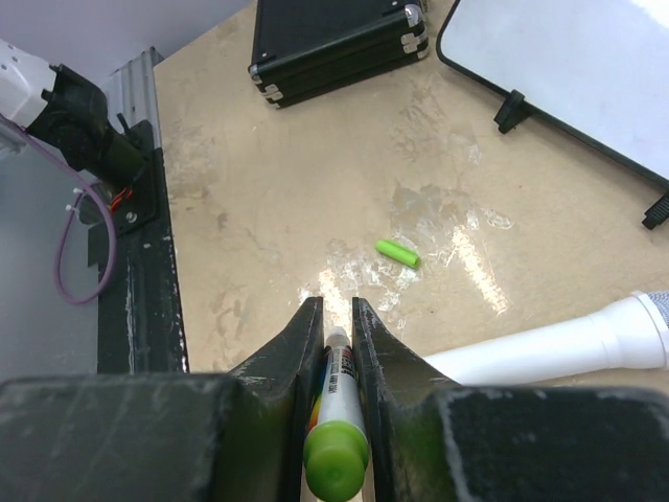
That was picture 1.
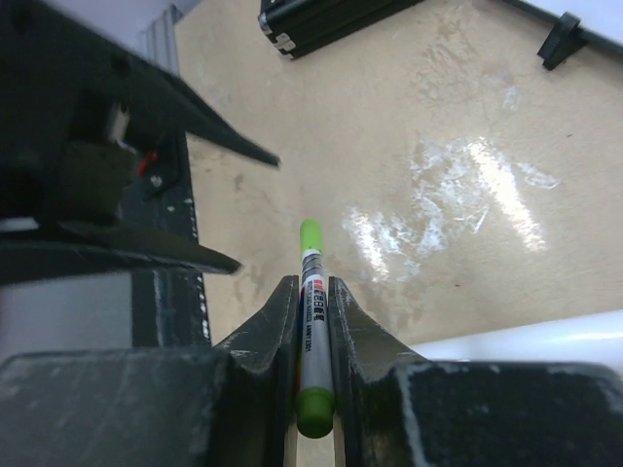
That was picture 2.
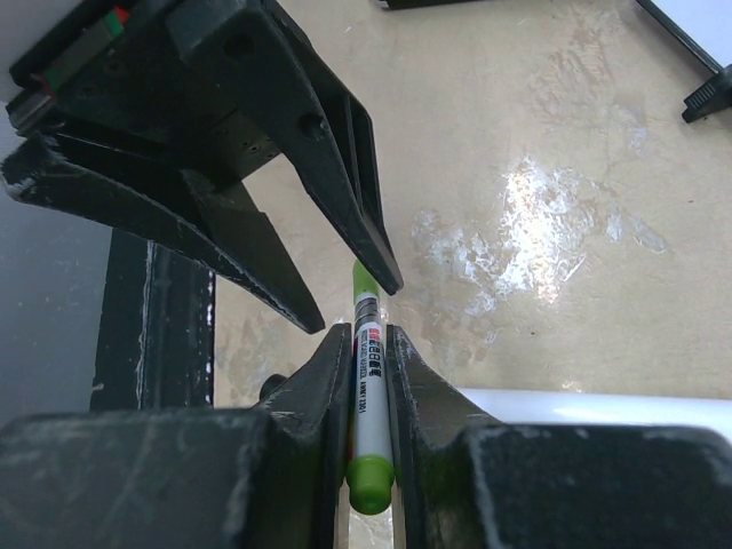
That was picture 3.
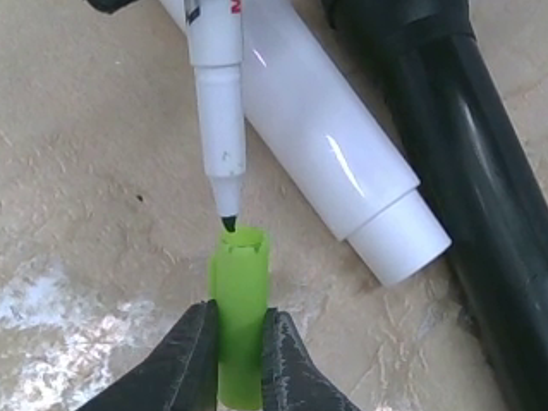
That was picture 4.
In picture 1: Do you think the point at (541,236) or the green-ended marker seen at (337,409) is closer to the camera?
The green-ended marker seen at (337,409)
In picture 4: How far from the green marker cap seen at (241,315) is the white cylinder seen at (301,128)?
77mm
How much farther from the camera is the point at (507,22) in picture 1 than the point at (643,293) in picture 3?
87mm
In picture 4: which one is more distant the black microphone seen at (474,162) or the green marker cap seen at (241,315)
The black microphone
